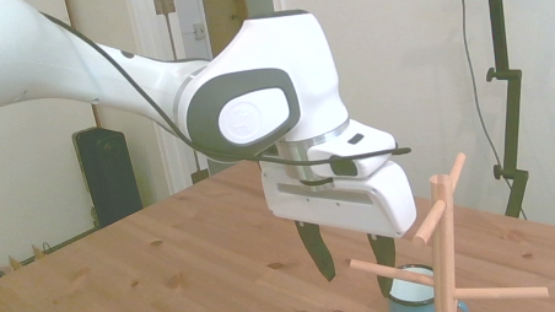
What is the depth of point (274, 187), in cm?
59.5
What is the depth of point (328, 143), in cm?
50.0
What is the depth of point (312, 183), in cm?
53.0
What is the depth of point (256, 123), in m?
0.446
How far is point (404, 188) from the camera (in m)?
0.499
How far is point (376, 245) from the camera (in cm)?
53.8
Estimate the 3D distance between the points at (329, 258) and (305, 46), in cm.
29.3
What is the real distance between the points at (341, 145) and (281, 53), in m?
0.112
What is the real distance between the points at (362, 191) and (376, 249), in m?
0.080
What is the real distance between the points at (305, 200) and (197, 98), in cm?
20.4
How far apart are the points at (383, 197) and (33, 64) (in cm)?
33.6
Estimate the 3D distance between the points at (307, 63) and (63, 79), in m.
0.232
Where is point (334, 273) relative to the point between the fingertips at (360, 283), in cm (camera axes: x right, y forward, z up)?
-3.1, 2.6, 0.3
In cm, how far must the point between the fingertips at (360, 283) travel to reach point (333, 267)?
4.2
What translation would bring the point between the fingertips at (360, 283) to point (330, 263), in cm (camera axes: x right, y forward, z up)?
-3.6, 2.1, 1.8
